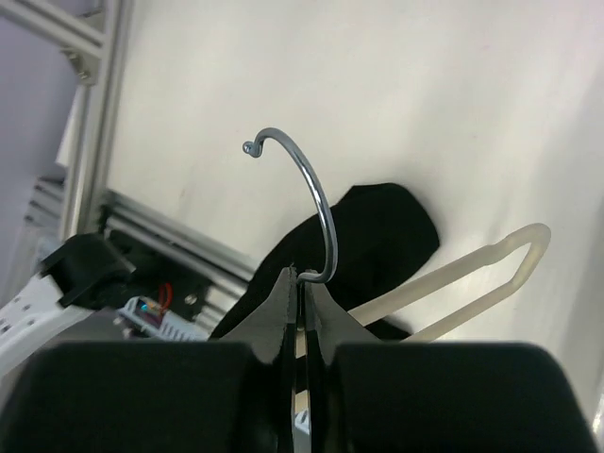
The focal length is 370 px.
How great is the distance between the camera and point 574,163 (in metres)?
0.372

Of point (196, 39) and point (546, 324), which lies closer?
point (546, 324)

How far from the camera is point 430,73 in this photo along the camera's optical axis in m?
0.424

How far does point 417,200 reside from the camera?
0.425 m

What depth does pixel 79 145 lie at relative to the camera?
57.3 cm

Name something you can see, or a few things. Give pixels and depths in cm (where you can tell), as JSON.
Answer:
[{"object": "hook", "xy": [311, 189]}, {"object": "skirt", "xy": [377, 227], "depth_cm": 39.5}]

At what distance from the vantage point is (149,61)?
22.69 inches

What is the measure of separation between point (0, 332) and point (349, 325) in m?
0.466

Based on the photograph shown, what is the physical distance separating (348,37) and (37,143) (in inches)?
21.85

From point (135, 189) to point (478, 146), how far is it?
1.609 feet

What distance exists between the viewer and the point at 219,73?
0.528 metres

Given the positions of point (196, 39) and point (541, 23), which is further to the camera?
point (196, 39)

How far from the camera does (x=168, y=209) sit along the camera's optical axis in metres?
0.553

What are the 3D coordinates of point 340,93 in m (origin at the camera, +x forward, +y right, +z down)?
(0.462, 0.043, -0.171)

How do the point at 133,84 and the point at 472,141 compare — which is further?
the point at 133,84

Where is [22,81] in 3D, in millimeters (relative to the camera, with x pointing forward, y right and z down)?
(568, -441, -232)

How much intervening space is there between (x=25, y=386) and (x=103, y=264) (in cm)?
44.6

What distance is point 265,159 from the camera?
1.630 feet
